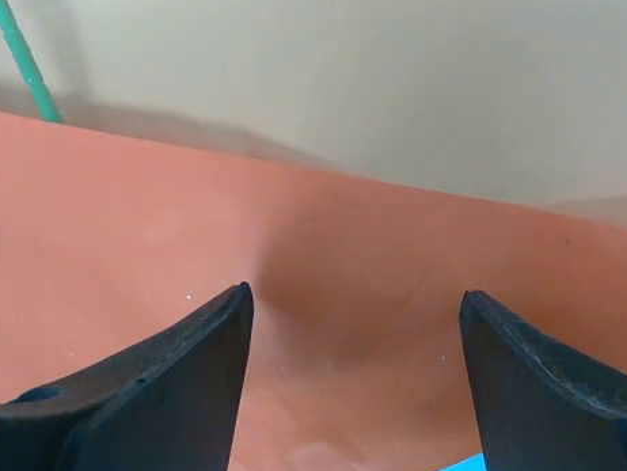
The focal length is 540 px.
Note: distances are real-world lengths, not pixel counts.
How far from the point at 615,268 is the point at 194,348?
10.5 cm

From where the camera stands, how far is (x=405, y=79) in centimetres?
14.8

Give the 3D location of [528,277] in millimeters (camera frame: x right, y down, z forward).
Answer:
(58, 11, 140)

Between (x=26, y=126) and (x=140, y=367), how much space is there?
0.416ft

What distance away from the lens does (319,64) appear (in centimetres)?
15.6

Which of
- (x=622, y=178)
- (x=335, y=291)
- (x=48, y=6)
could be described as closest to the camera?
(x=622, y=178)

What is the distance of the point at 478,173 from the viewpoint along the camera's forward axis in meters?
0.14

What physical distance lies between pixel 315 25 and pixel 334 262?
0.07 m

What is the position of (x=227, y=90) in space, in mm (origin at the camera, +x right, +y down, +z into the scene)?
(-26, -44, 166)

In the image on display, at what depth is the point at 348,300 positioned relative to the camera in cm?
15.7

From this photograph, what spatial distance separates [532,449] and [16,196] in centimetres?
17.7

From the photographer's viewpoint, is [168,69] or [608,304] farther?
[168,69]

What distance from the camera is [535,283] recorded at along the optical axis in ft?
0.46

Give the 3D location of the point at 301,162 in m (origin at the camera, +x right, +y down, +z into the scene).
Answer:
(-0.003, -0.022, 0.160)

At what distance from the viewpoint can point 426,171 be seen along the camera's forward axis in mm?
149

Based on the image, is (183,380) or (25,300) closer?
(183,380)

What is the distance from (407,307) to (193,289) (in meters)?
0.07

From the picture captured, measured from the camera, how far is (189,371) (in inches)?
3.97

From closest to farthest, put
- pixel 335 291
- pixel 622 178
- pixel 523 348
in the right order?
pixel 523 348, pixel 622 178, pixel 335 291

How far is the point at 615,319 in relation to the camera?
13.3 centimetres

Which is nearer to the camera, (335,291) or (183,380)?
(183,380)

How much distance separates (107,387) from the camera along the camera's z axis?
0.08 metres
